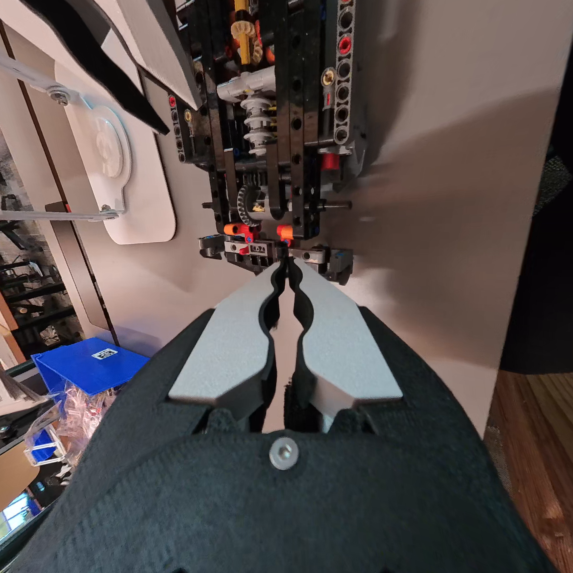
> For this image, is the spot at column 158, row 50 less than 4 centimetres away from the camera? (yes/no)
no
> Calculate the distance from the spot at column 435, row 494 to the spot at column 471, row 63. Tell me briefly.
~18.4 centimetres
> Which one is more distant from the lens: the spot at column 149, row 511 or the spot at column 399, row 252? Tell me briefly.
The spot at column 399, row 252, I'd say.
> Need depth of the spot at column 471, row 63 from the camera. Tell me briefly.
About 12.3 centimetres from the camera.
> Tell me the distance between the camera and the spot at column 240, row 13. Tell me briefly.
Estimated at 11.7 centimetres.
> Camera-to-spot at column 353, row 245 range? Answer in a sentence.
It's 18.4 centimetres away.
> Compute the depth of the spot at column 435, row 494 in camera coordinates. Tell me briefly.
Roughly 4.4 centimetres.
